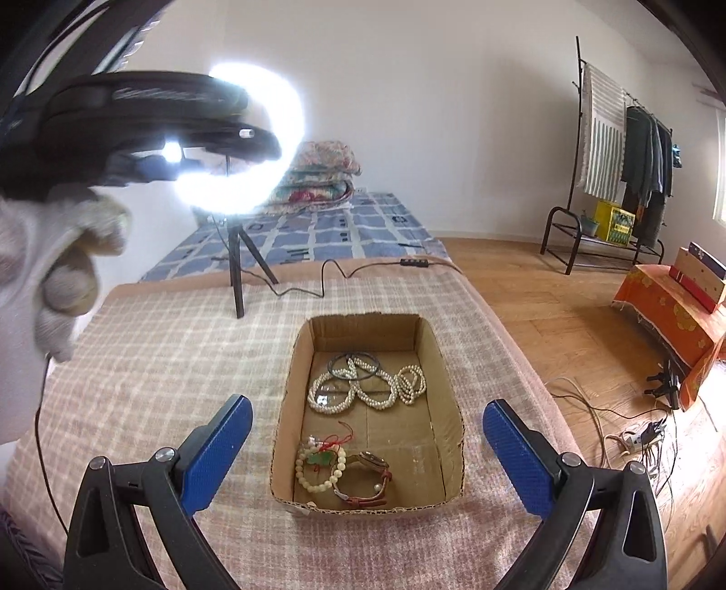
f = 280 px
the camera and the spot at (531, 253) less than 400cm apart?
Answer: Yes
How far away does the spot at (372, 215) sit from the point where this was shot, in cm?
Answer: 114.3
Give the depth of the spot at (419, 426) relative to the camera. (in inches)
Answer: 12.1
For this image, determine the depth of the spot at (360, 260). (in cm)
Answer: 69.2
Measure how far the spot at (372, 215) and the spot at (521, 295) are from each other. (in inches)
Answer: 31.9
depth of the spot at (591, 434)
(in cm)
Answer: 57.0
